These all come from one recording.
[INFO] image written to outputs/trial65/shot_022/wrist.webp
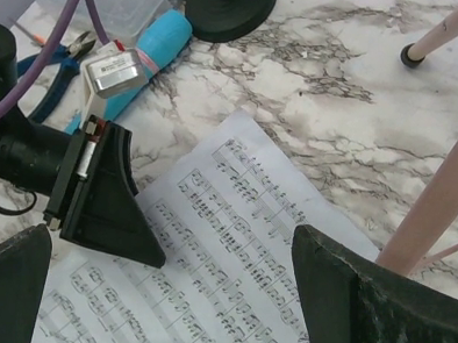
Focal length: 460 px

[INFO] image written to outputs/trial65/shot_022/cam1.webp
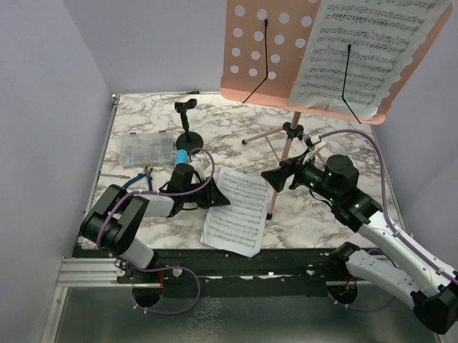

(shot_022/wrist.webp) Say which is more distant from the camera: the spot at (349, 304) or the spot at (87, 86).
I think the spot at (87, 86).

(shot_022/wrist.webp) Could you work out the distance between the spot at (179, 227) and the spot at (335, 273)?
Roughly 0.329 meters in a straight line.

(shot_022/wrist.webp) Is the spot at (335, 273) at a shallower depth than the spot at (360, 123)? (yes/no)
yes

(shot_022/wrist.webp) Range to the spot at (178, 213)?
It's roughly 0.435 meters from the lens.

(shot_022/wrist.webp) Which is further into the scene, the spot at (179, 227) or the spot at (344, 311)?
Farther: the spot at (179, 227)

